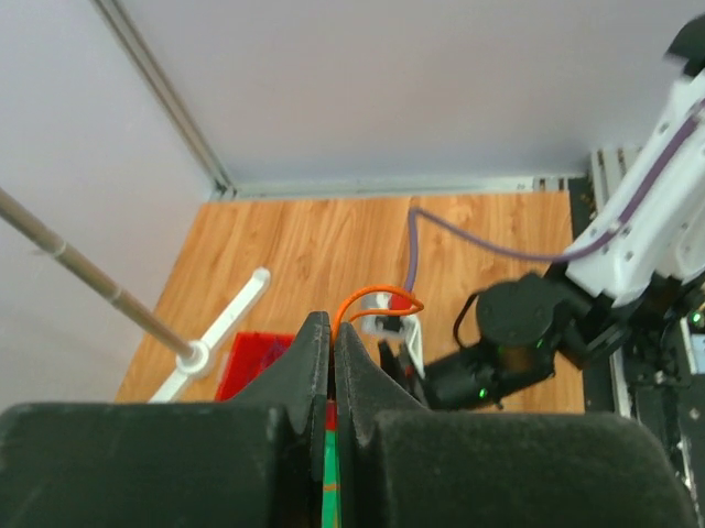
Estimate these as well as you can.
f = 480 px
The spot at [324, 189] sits 99 centimeters from the camera.
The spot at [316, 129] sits 89 centimeters from the camera.
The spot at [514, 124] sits 81 centimeters from the camera.
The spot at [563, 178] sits 84 centimeters from the camera.
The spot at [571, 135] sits 81 centimeters from the camera.
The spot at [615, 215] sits 39 centimeters from the camera.
